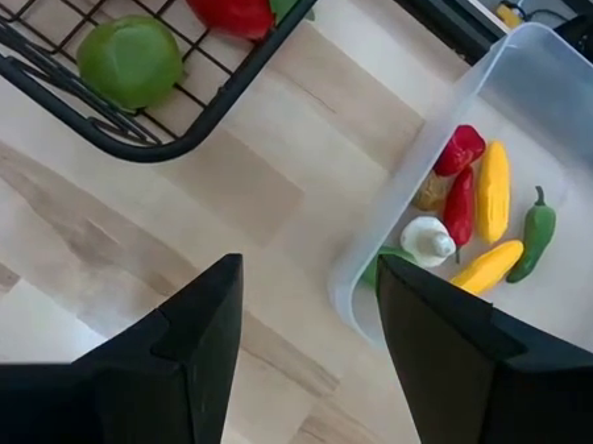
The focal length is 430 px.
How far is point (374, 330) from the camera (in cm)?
25.5
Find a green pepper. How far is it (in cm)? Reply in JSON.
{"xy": [540, 218], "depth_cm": 26.8}
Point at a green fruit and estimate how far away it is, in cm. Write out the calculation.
Position in the image: (128, 53)
Edges: (102, 95), (160, 24)
Size in the image = √((160 − 102)² + (95 − 24)²) = 92 px
True size ≈ 4.6 cm
Depth = focal length × true size / size in the image = 430 × 4.6 / 92 = 21.5 cm
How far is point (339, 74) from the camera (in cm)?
27.1
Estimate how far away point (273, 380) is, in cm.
24.3
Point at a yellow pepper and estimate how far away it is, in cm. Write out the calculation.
Position in the image: (494, 179)
Edges: (490, 243), (496, 141)
Size in the image = √((496 − 490)² + (243 − 141)²) = 102 px
True size ≈ 6.4 cm
Depth = focal length × true size / size in the image = 430 × 6.4 / 102 = 27.0 cm
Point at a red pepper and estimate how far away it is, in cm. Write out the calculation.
Position in the image: (464, 148)
Edges: (447, 176), (476, 130)
Size in the image = √((476 − 447)² + (176 − 130)²) = 54 px
True size ≈ 3.3 cm
Depth = focal length × true size / size in the image = 430 × 3.3 / 54 = 26.3 cm
